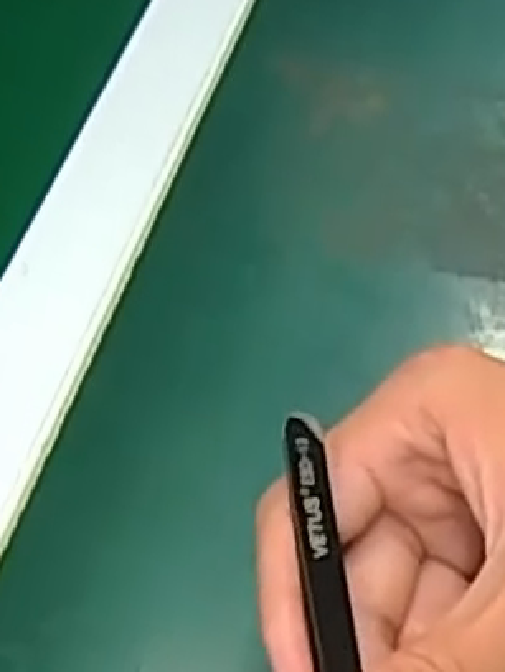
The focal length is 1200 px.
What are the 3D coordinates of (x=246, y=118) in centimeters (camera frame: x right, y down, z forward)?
(-0.2, -8.0, 44.6)

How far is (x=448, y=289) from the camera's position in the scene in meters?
0.39

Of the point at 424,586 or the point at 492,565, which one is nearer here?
the point at 492,565

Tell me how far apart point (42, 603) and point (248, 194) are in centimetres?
16.5

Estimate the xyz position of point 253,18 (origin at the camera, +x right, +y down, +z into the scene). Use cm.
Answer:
(0.0, -12.5, 48.0)

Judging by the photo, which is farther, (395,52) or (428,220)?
(395,52)

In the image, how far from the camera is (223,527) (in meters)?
0.34

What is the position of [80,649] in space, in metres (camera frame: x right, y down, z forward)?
(-0.046, 0.083, 0.313)

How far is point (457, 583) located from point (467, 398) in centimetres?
4.6

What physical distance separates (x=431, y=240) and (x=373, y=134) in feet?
0.18

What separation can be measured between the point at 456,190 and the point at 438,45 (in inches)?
2.91

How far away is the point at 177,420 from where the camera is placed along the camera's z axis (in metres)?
0.36

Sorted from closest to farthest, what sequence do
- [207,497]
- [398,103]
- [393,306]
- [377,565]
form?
1. [377,565]
2. [207,497]
3. [393,306]
4. [398,103]

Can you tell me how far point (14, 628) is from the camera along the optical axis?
31.9 centimetres

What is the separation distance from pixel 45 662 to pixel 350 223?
183 millimetres

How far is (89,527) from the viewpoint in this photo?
1.111 feet

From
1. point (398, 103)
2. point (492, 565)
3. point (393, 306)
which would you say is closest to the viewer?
point (492, 565)

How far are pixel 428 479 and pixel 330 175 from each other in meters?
0.18

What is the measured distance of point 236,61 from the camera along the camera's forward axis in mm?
465

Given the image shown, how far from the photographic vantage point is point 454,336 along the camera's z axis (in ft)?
1.27

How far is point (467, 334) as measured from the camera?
0.39 metres

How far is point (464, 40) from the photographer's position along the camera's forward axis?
0.47m

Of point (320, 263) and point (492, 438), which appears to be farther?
point (320, 263)
